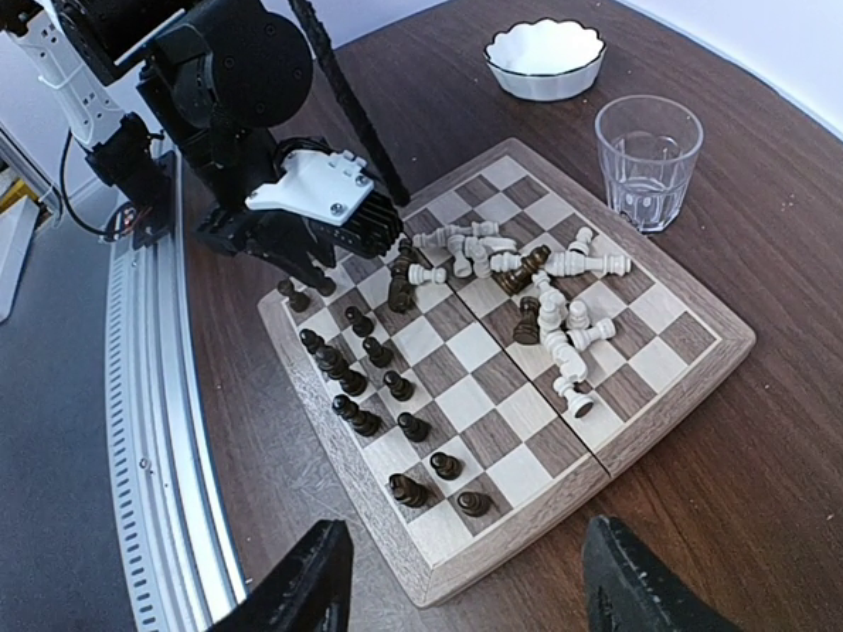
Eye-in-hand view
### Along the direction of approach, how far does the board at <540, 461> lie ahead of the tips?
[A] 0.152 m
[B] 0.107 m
[A] 0.152 m

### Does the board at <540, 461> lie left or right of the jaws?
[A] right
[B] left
[A] right

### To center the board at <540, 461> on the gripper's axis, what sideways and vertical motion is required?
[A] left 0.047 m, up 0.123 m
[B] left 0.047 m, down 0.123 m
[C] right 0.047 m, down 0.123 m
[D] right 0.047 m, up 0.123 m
[C] right 0.047 m, down 0.123 m

